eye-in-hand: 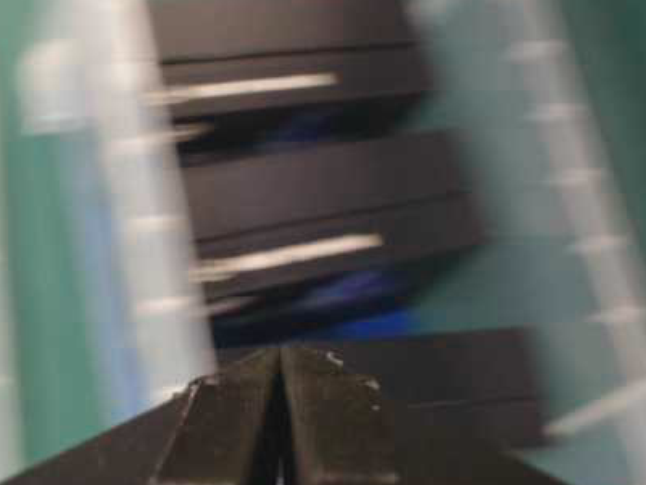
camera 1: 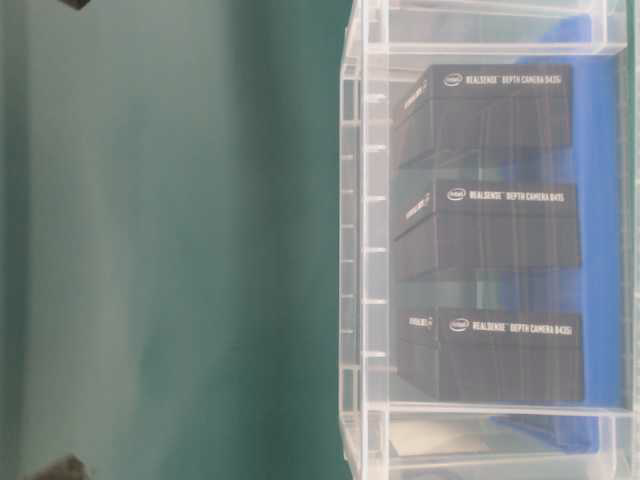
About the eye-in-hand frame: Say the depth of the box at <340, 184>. approximately 17.2 in
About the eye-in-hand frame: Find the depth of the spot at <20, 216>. approximately 20.2 in
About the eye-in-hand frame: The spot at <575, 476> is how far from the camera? approximately 17.3 in
